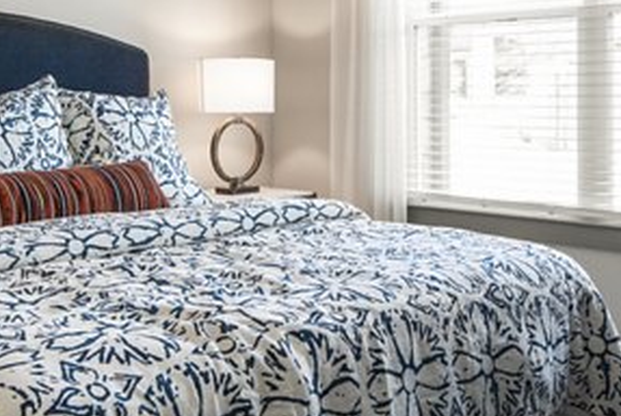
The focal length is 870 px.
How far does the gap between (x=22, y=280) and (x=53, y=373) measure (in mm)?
621

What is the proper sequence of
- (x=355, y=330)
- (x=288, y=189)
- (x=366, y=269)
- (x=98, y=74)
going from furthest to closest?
1. (x=288, y=189)
2. (x=98, y=74)
3. (x=366, y=269)
4. (x=355, y=330)

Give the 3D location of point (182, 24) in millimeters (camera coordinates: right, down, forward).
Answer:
(-610, -878, 4112)

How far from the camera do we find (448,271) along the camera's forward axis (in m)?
2.13

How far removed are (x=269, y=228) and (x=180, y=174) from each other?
0.73 meters

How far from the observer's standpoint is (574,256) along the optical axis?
376cm

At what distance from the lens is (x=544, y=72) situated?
3.74 m

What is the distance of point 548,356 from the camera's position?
7.31 feet

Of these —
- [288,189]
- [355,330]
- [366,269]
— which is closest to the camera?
[355,330]

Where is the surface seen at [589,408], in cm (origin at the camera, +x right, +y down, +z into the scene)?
(69, 50, 238)

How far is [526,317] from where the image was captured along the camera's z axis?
219 cm

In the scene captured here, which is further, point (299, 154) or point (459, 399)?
point (299, 154)

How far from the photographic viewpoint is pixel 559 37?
3.69 metres

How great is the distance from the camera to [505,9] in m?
3.82

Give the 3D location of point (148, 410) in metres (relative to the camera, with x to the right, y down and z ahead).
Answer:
(-0.25, 0.31, 1.35)

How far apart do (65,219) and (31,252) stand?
308mm

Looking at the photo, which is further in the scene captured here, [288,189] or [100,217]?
[288,189]

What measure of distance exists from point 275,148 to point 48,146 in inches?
73.8

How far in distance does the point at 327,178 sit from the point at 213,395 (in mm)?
2998

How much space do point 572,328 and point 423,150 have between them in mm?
1870

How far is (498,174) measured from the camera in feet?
12.8

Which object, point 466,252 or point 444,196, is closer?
point 466,252

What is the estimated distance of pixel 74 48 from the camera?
11.6 ft
